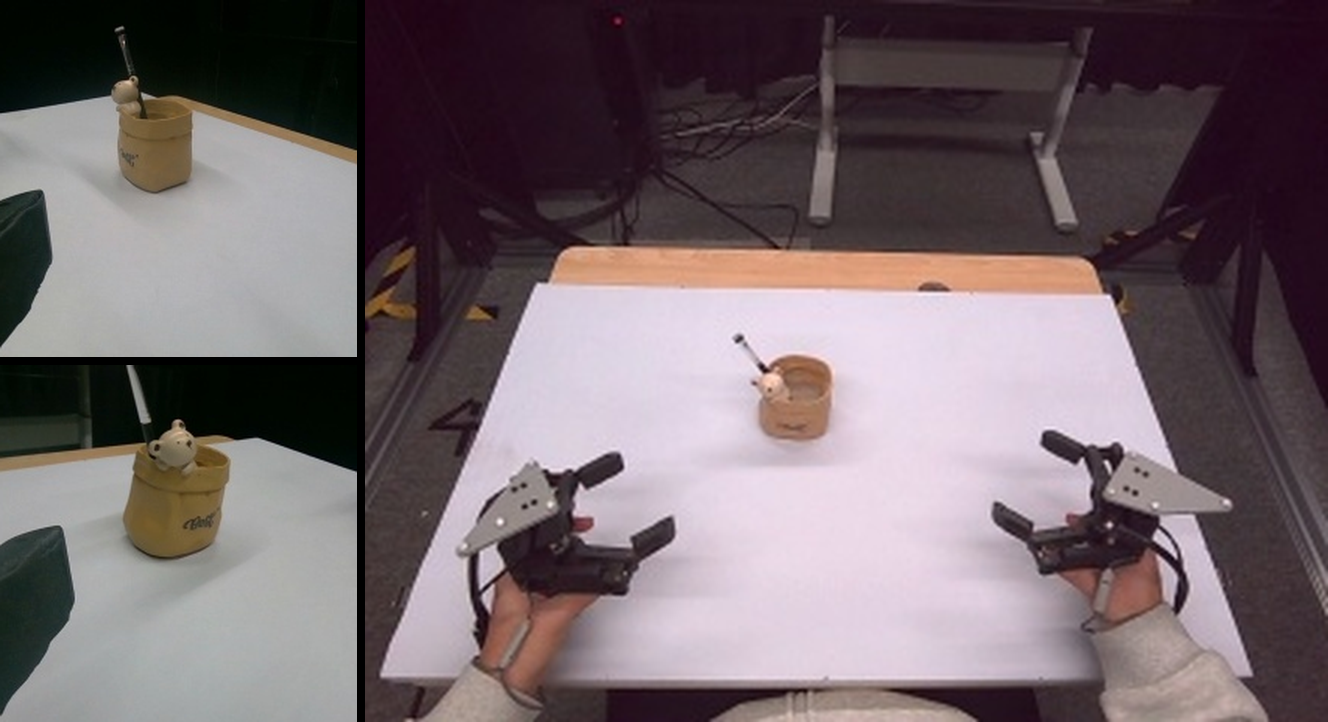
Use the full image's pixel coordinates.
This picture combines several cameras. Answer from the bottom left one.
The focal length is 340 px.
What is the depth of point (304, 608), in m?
0.254
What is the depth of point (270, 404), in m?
1.199
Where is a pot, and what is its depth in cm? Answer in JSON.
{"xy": [176, 506], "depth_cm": 25.6}
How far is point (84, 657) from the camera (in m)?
0.187
